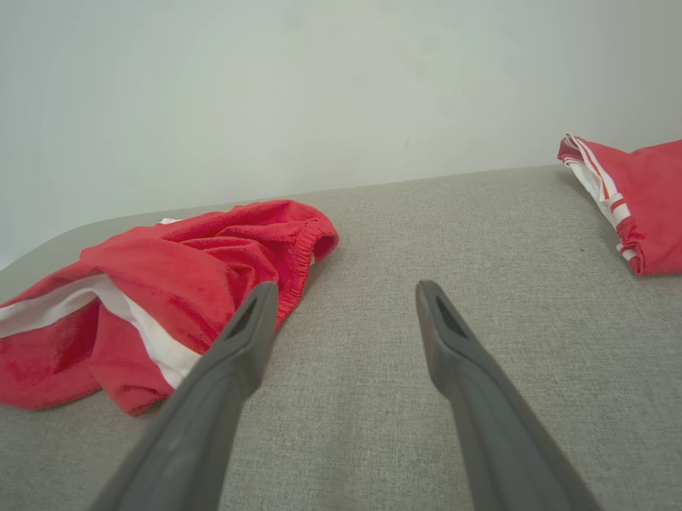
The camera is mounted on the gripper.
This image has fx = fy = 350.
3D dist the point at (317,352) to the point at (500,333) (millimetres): 106
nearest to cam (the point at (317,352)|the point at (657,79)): point at (317,352)
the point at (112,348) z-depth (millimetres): 214
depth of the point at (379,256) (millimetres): 274
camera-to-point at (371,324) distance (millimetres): 217
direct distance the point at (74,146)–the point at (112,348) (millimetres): 686
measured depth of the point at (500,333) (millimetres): 191
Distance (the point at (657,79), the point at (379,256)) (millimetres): 482
